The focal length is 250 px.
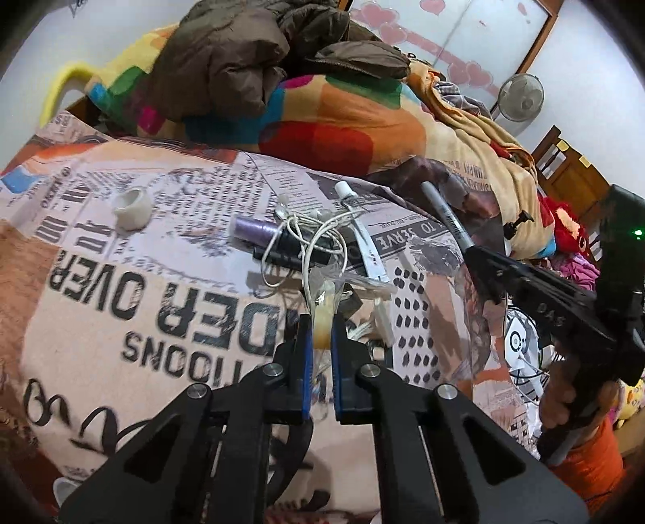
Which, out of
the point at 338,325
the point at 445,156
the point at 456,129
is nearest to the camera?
the point at 338,325

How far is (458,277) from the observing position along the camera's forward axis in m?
0.274

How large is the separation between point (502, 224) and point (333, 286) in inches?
14.26

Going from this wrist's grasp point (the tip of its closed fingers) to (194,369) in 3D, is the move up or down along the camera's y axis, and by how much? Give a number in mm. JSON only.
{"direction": "down", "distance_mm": 40}

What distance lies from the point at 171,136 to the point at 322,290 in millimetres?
407

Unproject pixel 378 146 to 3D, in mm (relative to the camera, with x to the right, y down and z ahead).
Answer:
(85, -176, 348)

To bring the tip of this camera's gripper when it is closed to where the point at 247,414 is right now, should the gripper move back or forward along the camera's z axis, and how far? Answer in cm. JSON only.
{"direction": "back", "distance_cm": 7.2}

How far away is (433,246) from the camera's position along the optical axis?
0.951 ft

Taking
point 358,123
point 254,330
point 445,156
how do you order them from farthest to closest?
point 445,156 → point 358,123 → point 254,330

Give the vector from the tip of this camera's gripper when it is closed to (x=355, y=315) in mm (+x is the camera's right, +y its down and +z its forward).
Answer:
(27, 11, 74)

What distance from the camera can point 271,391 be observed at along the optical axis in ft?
0.241

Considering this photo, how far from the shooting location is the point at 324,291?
14.6 centimetres

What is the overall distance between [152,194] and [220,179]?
0.077 meters

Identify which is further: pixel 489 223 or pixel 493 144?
pixel 493 144

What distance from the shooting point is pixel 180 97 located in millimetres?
225

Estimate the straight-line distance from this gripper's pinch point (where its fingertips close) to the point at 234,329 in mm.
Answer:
76

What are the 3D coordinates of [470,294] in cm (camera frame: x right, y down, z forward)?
(22.8, 5.3, 33.4)

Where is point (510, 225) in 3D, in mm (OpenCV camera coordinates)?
(315, -60, 326)

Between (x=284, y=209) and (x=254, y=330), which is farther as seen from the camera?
(x=284, y=209)

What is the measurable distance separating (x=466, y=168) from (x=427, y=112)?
15.8 cm

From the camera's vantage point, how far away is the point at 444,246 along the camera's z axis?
0.977 feet

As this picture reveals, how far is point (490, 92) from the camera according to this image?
54.68 inches

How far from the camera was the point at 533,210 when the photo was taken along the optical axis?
1.531ft

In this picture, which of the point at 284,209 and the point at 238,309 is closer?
the point at 238,309

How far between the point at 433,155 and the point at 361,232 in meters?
0.243

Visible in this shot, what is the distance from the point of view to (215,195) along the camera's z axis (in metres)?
0.229

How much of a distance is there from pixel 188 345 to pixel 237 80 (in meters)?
0.274
